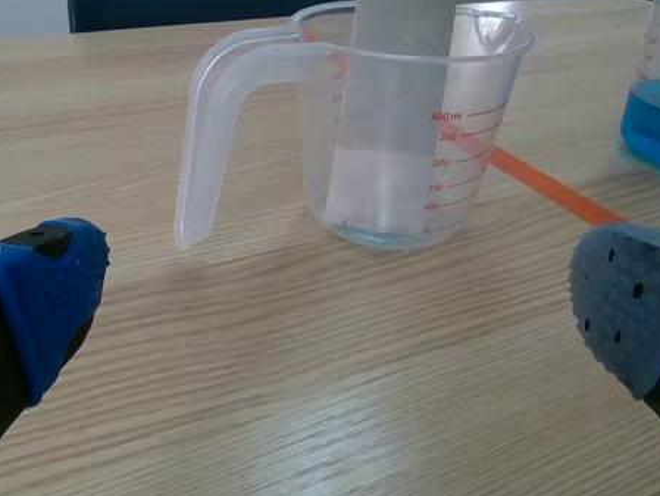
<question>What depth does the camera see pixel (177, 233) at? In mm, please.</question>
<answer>237mm</answer>
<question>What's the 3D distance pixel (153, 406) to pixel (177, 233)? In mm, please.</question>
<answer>84mm</answer>
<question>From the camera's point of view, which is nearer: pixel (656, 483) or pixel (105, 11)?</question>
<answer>pixel (656, 483)</answer>
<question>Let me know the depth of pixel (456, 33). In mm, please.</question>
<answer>257mm</answer>
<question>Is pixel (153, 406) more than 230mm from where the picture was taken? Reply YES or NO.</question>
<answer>NO</answer>
